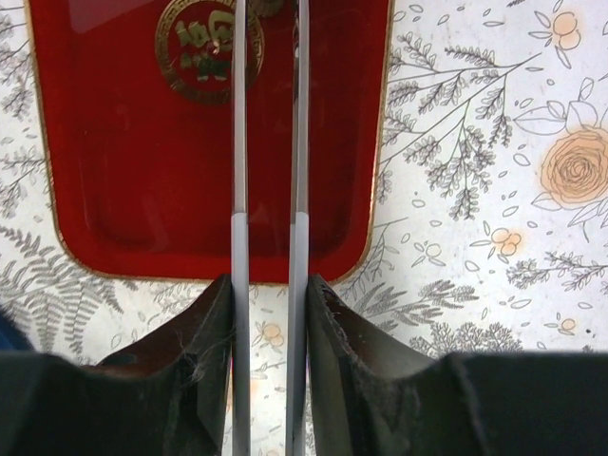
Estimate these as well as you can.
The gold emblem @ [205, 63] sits 21 centimetres from the camera.
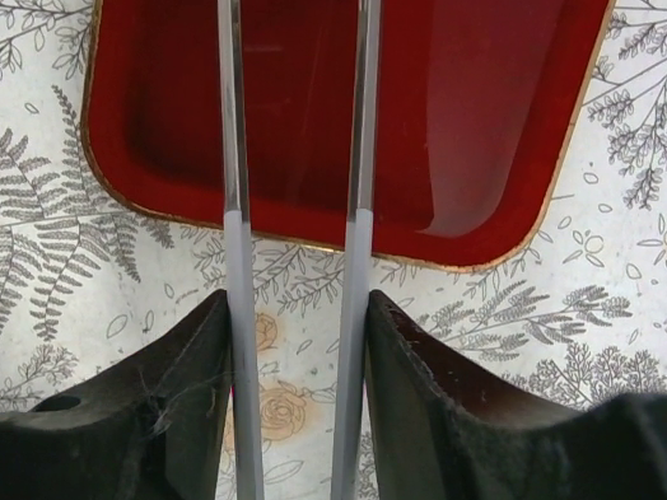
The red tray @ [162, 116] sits 20 centimetres from the camera.
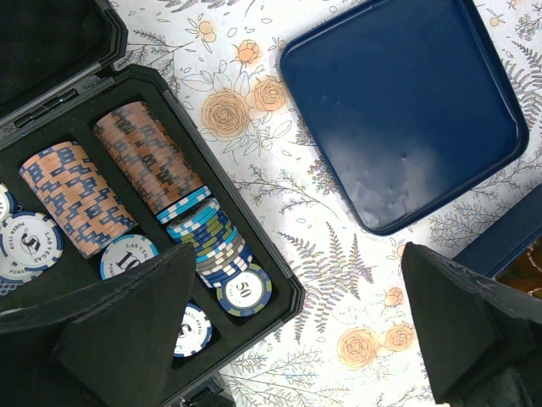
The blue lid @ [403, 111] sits 32 centimetres from the camera.
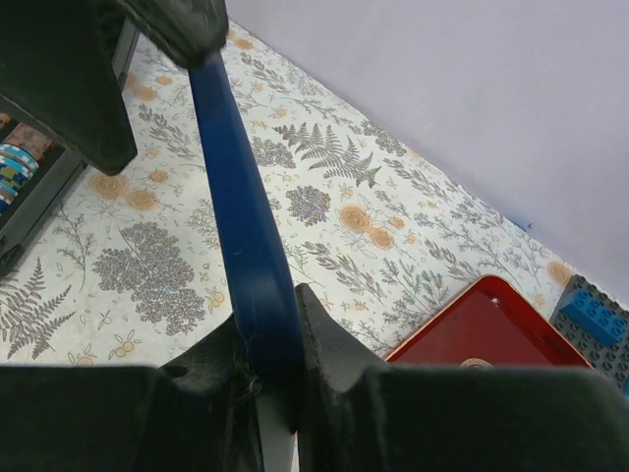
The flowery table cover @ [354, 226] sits 52 centimetres from the camera.
